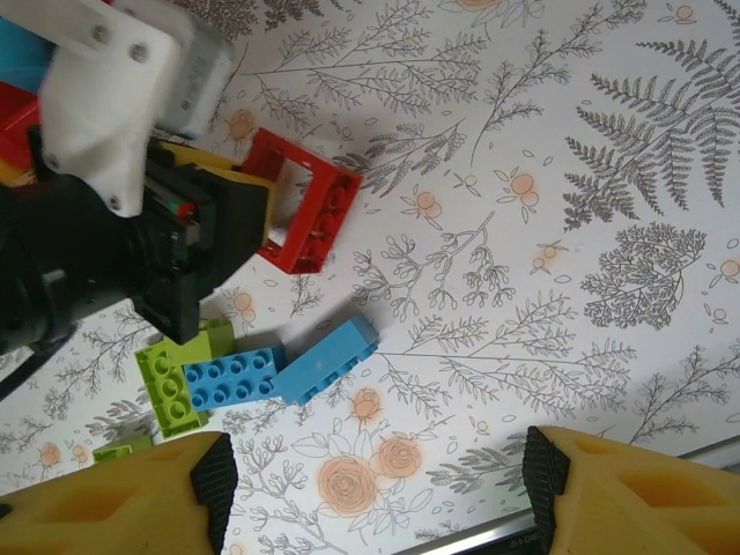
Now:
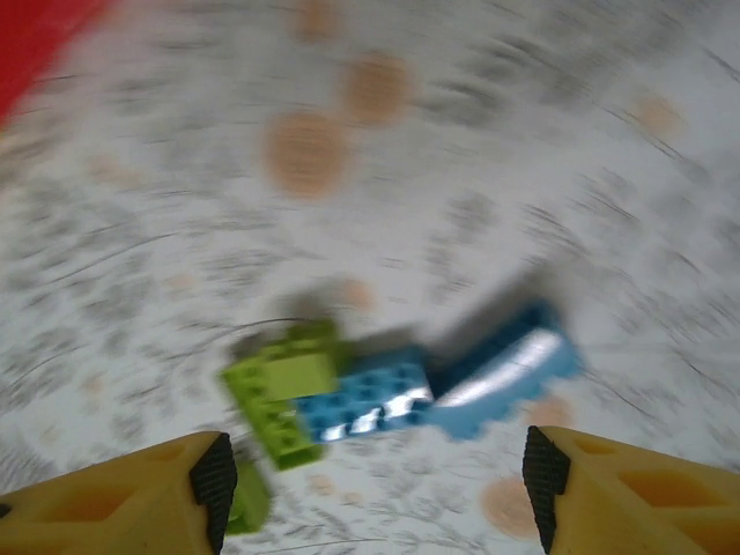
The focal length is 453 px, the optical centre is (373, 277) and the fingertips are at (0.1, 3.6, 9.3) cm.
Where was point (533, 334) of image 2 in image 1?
[351, 335]
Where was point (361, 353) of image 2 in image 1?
[241, 348]
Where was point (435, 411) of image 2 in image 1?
[279, 387]
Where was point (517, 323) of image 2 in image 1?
[342, 327]
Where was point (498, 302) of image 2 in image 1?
[336, 315]
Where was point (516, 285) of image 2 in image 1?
[347, 304]
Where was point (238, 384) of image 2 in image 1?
[150, 366]
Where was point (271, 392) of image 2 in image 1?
[172, 372]
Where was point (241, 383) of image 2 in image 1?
[152, 364]
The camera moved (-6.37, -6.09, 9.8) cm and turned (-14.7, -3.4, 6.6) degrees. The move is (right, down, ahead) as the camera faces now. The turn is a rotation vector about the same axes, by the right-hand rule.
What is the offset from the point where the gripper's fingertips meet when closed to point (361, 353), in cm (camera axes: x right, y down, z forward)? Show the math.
Same point in image 1: (241, 348)
Lens distortion: small
Corrected for the turn = (241, 348) rotated by (14.7, 3.4, -6.6) degrees = (273, 244)
Parallax in y = 244 - 353 = -109 px
Pixels from centre = 244 - 277 = -33 px
Depth = (focal length * move down - pixels from centre * move ahead) / parallax = (453 * (-6.09) - (-33) * 9.8) / (-109) = (-2758.77 - (-323.4)) / (-109) = -2435.37 / (-109) = 22.3 cm
Right of the camera = (x - centre x) * depth / focal length = (361 - 373) * 22.3 / 453 = -0.6 cm
Down from the camera = (y - centre y) * depth / focal length = (353 - 277) * 22.3 / 453 = 3.7 cm
Offset = (right, down, depth) - fingertips = (-0.6, 3.7, 22.3) - (0.1, 3.6, 9.3) = (-0.7, 0.1, 13.0) cm
If I closed now, would that point be between the fingertips? no
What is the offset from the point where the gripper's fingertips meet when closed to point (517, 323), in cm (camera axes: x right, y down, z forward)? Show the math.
Same point in image 1: (342, 327)
Lens distortion: small
Corrected for the turn = (342, 327) rotated by (14.7, 3.4, -6.6) degrees = (368, 212)
Parallax in x = 368 - 517 = -149 px
Pixels from centre = 368 - 373 = -5 px
Depth = (focal length * move right - pixels from centre * move ahead) / parallax = (453 * (-6.37) - (-5) * 9.8) / (-149) = (-2885.61 - (-49)) / (-149) = -2836.61 / (-149) = 19.0 cm
Right of the camera = (x - centre x) * depth / focal length = (517 - 373) * 19.0 / 453 = 6.0 cm
Down from the camera = (y - centre y) * depth / focal length = (323 - 277) * 19.0 / 453 = 1.9 cm
Offset = (right, down, depth) - fingertips = (6.0, 1.9, 19.0) - (0.1, 3.6, 9.3) = (5.9, -1.7, 9.7) cm
If I closed now, would that point be between the fingertips? no
